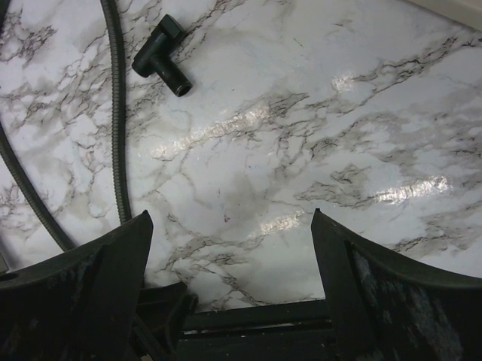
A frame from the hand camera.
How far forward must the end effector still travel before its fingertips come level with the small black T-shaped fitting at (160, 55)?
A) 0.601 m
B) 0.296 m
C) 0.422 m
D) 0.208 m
D)
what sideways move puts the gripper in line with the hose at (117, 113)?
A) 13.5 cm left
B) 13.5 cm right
A)
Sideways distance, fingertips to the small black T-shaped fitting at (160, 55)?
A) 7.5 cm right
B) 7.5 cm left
B)
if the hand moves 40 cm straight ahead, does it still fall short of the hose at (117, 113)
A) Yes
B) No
B)
